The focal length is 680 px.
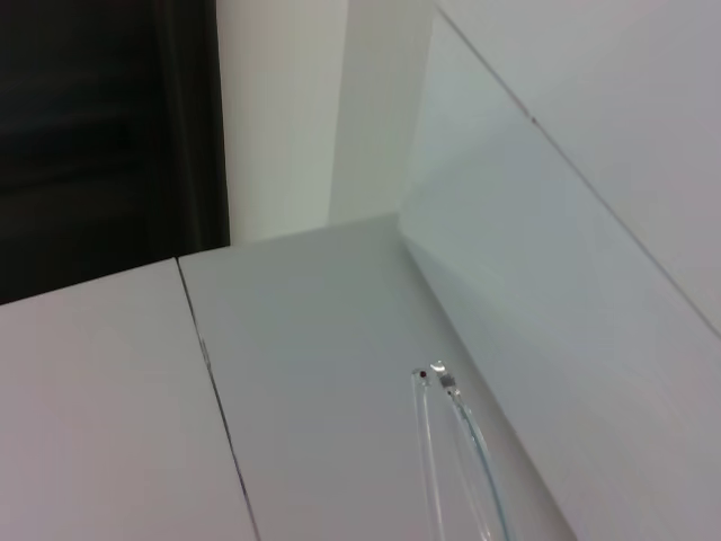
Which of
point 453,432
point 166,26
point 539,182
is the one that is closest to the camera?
point 539,182

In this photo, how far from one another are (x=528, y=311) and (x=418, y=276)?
300mm

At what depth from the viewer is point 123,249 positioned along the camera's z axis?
327.6cm

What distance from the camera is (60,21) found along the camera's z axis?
2440mm

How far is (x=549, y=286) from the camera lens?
2.280 feet

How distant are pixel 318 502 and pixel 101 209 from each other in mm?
2590

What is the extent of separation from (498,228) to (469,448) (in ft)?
0.932

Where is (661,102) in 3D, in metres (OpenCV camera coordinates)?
(0.213, -0.123, 0.500)

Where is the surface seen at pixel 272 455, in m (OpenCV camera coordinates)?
(-0.117, 0.225, 0.837)

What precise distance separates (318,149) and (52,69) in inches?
61.53

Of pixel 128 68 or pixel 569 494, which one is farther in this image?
pixel 128 68

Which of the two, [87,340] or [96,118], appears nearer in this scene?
[87,340]

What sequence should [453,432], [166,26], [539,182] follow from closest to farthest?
[539,182]
[453,432]
[166,26]

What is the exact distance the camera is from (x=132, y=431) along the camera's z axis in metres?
0.852

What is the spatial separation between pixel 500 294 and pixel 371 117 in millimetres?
515

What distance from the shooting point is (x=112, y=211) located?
309.4 cm

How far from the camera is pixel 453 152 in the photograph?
0.811 m

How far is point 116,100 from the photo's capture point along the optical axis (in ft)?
8.877

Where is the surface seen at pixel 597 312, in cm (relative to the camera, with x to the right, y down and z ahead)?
(21.2, 3.8, 63.2)

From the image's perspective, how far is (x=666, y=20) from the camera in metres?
0.477

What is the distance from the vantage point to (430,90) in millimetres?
823

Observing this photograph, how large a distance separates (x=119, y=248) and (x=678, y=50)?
10.239ft

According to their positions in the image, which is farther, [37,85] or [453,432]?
[37,85]
